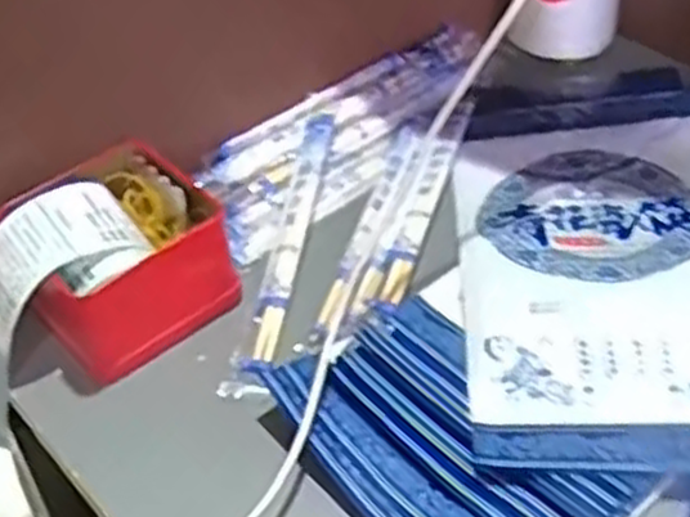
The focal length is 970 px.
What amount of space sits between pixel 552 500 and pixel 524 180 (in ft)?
0.75

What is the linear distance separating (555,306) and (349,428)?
0.412ft

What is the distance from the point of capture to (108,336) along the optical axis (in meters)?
0.49

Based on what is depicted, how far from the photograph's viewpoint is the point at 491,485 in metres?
0.43

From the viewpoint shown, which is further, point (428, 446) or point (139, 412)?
point (139, 412)

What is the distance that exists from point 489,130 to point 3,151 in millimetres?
304

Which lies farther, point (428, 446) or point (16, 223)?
point (16, 223)

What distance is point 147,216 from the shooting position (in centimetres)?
53.8

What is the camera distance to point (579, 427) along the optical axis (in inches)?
17.92

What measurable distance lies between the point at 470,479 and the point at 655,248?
0.18 meters

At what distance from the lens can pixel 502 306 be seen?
500 millimetres

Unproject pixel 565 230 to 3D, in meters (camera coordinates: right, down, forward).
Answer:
(0.123, -0.015, 0.548)

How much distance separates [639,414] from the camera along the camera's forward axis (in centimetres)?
46.1

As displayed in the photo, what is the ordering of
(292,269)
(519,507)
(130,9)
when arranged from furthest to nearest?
1. (292,269)
2. (130,9)
3. (519,507)

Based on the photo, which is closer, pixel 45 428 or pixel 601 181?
pixel 45 428

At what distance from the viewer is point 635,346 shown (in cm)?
48.0

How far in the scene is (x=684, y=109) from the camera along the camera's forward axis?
0.61m

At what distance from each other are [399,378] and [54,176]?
222 millimetres

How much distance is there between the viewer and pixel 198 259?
50.2cm

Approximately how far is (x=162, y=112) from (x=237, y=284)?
0.384 ft

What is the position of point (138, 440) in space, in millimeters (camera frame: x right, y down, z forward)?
(-110, 97, 512)

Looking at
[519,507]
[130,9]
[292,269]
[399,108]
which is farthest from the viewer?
[399,108]

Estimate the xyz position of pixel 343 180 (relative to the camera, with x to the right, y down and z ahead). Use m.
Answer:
(-0.001, -0.049, 0.605)
